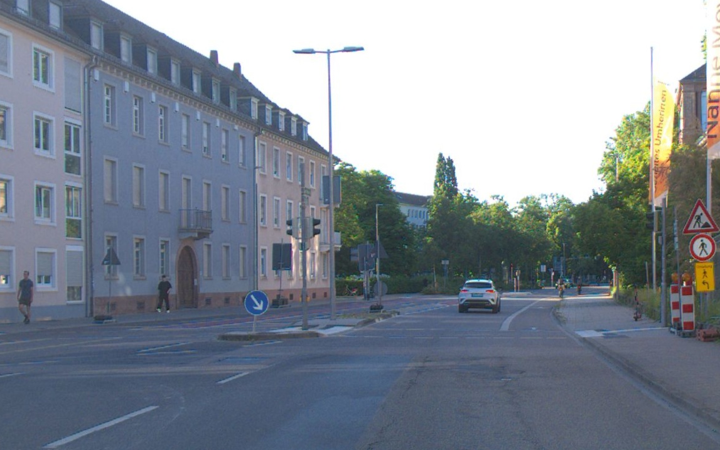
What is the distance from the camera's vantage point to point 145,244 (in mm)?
52591

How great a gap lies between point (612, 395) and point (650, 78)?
29.4 metres

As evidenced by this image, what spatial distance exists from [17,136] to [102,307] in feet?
31.0

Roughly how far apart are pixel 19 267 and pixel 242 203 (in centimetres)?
2580

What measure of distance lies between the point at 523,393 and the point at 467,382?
1756mm

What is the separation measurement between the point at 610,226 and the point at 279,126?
31240 mm

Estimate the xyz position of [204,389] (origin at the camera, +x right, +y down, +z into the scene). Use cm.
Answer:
(-218, 221, 1441)

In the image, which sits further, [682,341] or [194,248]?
[194,248]

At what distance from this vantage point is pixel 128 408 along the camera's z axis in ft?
39.8

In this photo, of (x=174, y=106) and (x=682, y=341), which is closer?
(x=682, y=341)

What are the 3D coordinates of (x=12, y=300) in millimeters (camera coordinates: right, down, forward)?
(-13475, 2850, 40907)

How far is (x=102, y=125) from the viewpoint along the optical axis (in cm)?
4861

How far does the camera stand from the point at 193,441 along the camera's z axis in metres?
9.63

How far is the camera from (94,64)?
4741cm

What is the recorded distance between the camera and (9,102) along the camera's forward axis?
4128 cm

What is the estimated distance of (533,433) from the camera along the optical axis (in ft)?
33.0

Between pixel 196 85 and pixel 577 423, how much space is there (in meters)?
53.0

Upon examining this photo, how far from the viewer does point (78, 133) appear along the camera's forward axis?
154ft

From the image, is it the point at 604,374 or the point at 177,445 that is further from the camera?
the point at 604,374

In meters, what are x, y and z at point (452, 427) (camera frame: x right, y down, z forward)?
(0.96, 2.02, 10.53)

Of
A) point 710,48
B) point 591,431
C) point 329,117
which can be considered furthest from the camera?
point 329,117

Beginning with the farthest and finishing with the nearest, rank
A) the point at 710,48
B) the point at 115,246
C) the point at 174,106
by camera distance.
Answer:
1. the point at 174,106
2. the point at 115,246
3. the point at 710,48

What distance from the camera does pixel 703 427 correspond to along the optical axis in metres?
10.5
